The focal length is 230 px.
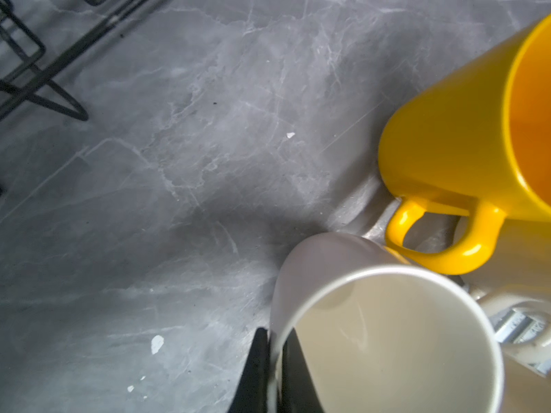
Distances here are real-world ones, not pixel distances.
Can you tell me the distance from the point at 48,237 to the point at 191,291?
10.4 cm

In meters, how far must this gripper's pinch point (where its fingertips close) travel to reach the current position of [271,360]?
0.022

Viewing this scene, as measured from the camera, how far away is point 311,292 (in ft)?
0.253

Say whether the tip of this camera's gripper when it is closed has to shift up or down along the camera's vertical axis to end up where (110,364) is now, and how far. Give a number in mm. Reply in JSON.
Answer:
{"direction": "down", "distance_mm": 56}

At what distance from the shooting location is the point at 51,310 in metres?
0.164

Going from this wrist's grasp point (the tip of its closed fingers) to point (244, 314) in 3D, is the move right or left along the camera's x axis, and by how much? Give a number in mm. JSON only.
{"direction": "left", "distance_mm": 24}

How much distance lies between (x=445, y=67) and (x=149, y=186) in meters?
0.245

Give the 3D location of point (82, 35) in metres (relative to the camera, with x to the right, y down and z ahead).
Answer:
(-0.131, -0.109, 0.159)

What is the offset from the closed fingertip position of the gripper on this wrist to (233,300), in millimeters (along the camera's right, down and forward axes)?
(-32, 15, 82)

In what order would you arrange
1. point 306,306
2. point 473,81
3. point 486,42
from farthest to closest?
point 486,42, point 473,81, point 306,306

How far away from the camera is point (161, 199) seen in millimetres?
168

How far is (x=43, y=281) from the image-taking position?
16.3 centimetres

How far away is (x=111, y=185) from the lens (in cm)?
16.5

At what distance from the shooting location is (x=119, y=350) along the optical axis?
16.9cm

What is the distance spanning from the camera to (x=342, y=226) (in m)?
0.181

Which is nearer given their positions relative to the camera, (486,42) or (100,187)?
(100,187)

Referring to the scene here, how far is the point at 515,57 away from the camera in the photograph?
8.5 centimetres

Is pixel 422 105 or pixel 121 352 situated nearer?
pixel 422 105

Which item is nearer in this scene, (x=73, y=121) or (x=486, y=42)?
(x=73, y=121)

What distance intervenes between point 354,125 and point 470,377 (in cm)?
15.2

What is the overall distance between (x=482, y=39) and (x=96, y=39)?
292 mm

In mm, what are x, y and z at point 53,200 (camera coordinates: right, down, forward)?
(-153, -4, 161)

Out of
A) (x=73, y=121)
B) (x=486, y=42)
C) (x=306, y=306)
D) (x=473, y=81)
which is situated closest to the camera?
(x=306, y=306)

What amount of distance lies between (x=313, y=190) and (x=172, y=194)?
0.342ft

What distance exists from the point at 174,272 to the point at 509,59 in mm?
207

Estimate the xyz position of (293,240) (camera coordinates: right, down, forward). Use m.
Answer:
(0.014, 0.025, 0.178)

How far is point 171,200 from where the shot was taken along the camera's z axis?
6.64 inches
